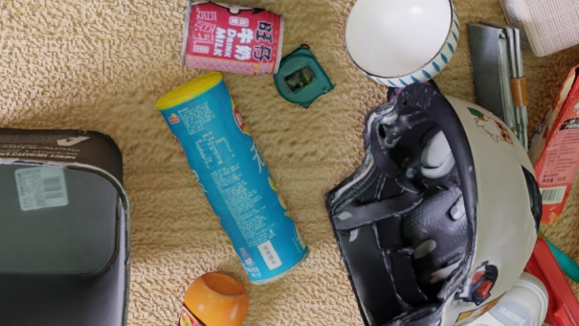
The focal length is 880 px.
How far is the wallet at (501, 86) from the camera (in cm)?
91.7
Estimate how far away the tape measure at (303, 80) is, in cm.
90.6
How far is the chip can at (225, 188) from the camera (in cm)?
88.6
